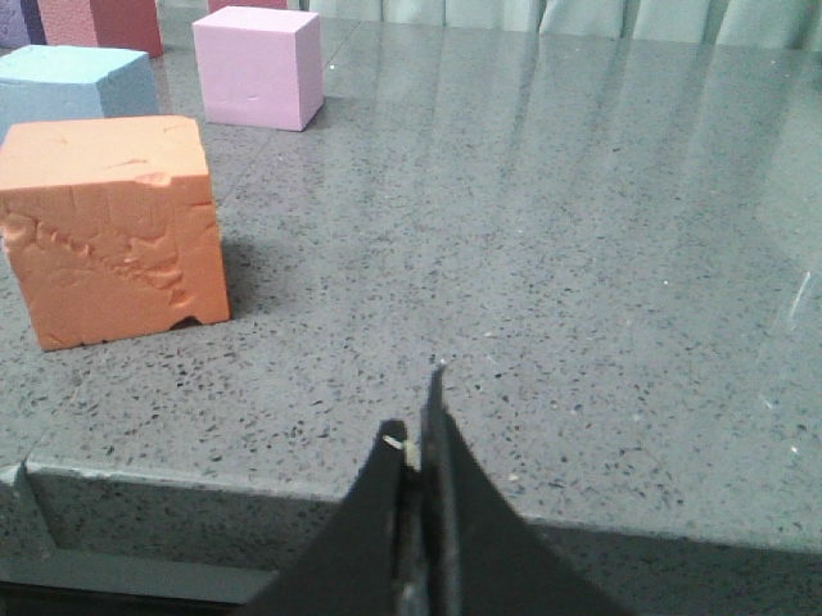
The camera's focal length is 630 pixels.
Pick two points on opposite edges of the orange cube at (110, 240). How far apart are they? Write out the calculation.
Physical size ≈ 8.1 cm
Edges: (93, 119), (124, 337)
Size in pixels = √((124 - 93)² + (337 - 119)²) = 220 px
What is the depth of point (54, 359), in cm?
21.5
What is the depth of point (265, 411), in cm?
20.0
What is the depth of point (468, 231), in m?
0.306
